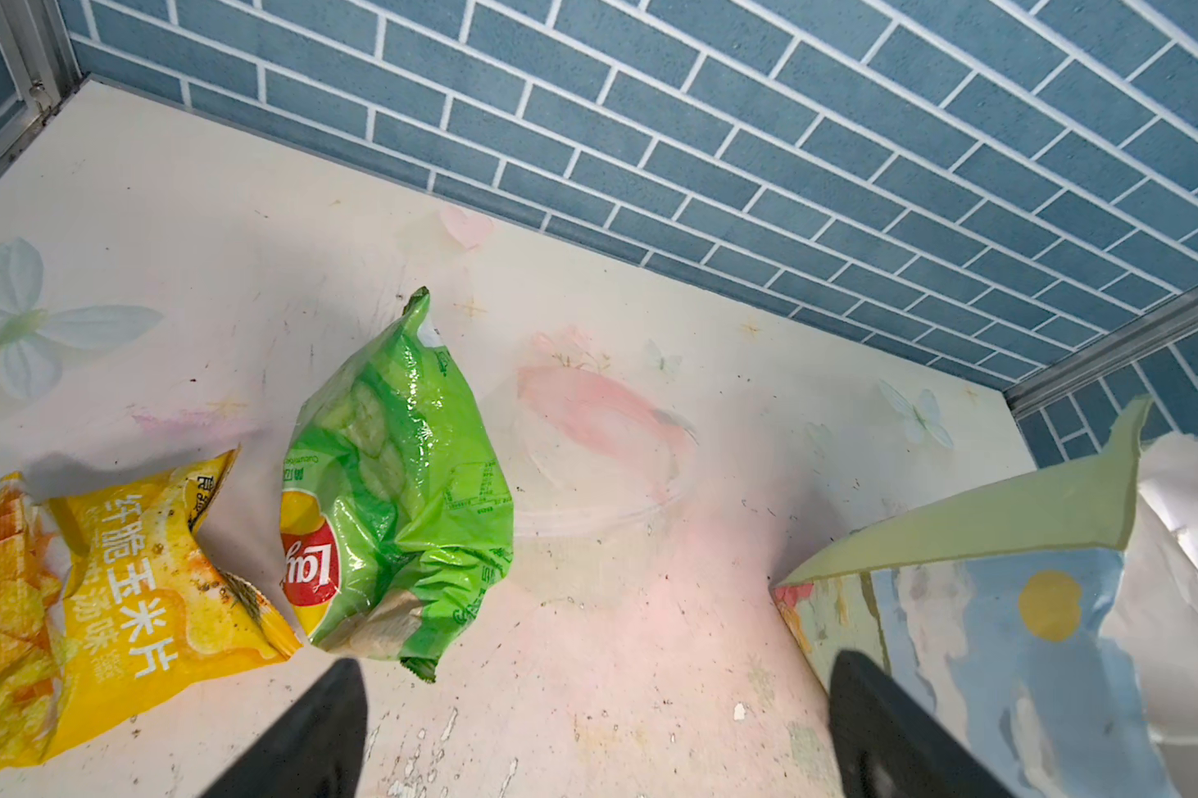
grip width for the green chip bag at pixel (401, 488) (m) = 0.12
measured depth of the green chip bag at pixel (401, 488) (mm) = 273
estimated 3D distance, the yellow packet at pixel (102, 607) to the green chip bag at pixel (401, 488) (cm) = 14
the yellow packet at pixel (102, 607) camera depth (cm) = 25
